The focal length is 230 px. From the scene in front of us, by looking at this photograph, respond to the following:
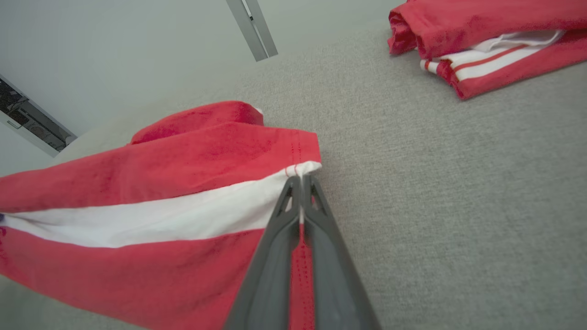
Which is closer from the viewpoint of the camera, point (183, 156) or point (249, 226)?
point (249, 226)

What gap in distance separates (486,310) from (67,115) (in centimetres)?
141.6

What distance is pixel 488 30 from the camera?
0.567 ft

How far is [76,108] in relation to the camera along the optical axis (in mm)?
922

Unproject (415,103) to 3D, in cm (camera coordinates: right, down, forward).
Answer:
(10.1, -5.0, 18.9)

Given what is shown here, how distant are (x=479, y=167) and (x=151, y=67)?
936 mm

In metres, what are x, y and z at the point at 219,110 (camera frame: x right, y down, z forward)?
(-0.059, -0.042, 0.178)

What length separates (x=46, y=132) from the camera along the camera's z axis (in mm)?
1018

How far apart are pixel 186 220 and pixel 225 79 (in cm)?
31.7

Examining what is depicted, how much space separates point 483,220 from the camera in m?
0.122

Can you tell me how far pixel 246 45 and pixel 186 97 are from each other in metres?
0.384

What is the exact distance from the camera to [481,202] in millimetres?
127

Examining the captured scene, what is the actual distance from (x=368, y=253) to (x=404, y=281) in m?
0.023

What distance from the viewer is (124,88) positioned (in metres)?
0.833

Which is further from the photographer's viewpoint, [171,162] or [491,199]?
[171,162]

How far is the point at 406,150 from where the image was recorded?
6.45 inches

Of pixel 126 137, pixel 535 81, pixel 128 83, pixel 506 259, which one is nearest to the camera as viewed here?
pixel 506 259

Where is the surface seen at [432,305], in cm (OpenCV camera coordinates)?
(6.9, 7.1, 11.0)

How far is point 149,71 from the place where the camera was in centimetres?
77.6

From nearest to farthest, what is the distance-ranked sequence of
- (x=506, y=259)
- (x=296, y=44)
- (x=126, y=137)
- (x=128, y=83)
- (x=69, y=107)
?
1. (x=506, y=259)
2. (x=126, y=137)
3. (x=296, y=44)
4. (x=128, y=83)
5. (x=69, y=107)

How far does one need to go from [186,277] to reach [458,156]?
0.607 feet

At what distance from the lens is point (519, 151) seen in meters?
0.137

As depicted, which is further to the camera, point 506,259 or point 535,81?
point 535,81
